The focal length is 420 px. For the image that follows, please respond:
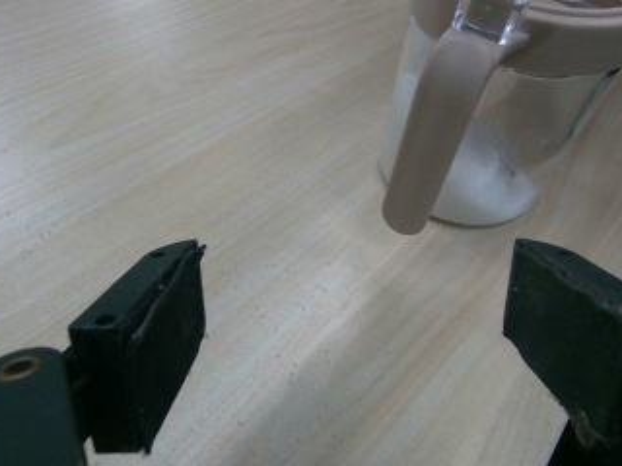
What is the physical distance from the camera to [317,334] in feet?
0.502

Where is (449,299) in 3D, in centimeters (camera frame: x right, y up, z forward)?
(5.5, -2.6, 16.5)

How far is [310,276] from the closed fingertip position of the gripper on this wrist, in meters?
0.058

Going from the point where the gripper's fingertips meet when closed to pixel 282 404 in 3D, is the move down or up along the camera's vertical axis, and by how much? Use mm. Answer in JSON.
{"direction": "down", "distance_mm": 48}

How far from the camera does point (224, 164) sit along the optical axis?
0.207 metres

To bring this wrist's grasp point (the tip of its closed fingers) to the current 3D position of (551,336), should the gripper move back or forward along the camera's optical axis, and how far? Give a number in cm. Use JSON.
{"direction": "back", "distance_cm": 3.2}

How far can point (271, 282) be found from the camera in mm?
166

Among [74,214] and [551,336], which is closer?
[551,336]

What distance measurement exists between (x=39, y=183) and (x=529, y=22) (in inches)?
7.95

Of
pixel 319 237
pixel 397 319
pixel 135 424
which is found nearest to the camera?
pixel 135 424

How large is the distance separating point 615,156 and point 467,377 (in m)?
0.171

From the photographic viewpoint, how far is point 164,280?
8.1 centimetres

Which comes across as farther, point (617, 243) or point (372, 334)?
point (617, 243)

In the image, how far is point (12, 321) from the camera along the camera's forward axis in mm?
149

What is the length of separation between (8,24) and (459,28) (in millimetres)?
299

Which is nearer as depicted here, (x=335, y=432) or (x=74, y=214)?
(x=335, y=432)

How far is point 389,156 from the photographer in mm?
195

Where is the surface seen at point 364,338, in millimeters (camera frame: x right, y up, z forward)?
(19, -38, 153)

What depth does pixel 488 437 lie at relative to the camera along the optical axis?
0.436ft

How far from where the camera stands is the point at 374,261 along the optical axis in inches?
6.90

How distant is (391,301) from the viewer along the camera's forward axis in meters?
0.163

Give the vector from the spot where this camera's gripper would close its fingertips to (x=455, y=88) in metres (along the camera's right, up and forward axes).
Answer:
(0.027, 0.047, 0.002)

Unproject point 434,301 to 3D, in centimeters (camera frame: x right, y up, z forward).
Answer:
(4.8, -2.7, 16.4)

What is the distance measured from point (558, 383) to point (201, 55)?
0.266 metres

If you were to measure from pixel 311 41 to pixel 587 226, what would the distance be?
0.208 metres

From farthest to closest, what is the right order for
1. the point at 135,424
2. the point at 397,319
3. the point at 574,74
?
the point at 397,319 > the point at 574,74 > the point at 135,424

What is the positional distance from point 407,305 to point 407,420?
43mm
